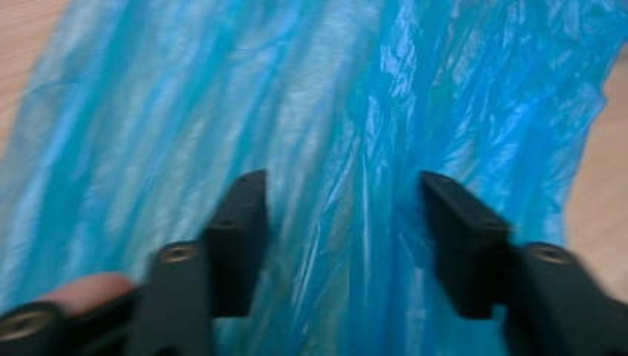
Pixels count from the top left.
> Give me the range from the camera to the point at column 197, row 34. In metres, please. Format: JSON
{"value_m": 0.165}
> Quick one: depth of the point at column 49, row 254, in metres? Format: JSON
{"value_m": 0.132}
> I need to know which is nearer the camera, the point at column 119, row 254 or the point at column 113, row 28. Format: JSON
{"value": "point at column 119, row 254"}
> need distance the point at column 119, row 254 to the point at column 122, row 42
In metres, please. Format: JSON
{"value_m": 0.106}
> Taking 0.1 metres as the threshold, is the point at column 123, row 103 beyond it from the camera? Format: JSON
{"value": true}
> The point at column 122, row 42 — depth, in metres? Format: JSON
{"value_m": 0.159}
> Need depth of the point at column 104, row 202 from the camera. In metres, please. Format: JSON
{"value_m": 0.140}
